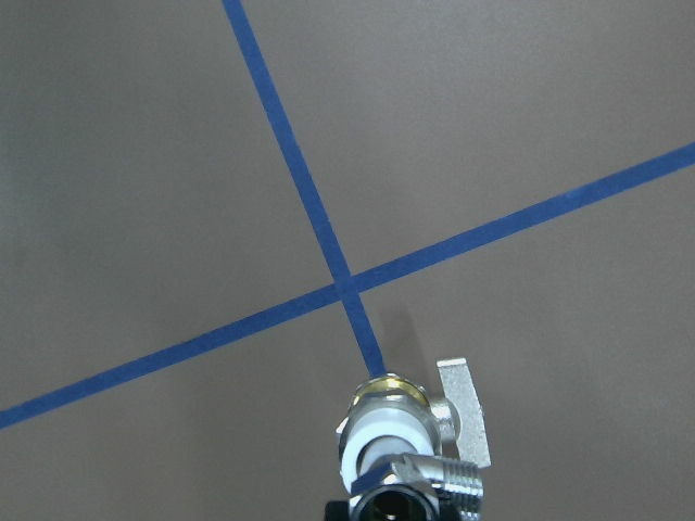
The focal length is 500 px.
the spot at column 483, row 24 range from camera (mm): 266
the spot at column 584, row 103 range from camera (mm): 258
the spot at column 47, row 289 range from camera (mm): 299
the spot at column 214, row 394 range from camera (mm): 284
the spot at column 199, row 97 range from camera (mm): 287
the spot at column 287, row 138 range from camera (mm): 280
